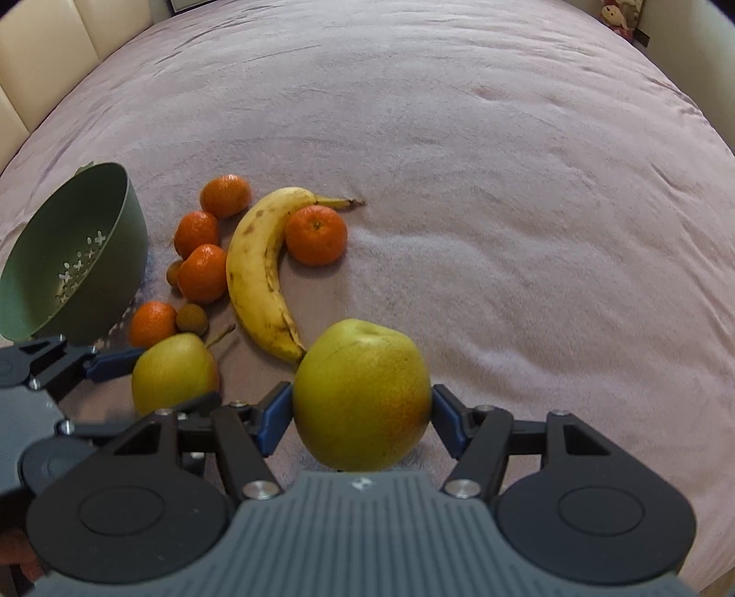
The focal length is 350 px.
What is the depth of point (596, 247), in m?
0.247
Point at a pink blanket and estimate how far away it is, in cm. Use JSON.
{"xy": [505, 183], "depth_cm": 28.2}
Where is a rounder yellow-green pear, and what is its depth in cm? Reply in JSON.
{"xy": [363, 394], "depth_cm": 11.2}
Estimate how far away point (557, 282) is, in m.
0.234
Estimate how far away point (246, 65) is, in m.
0.468
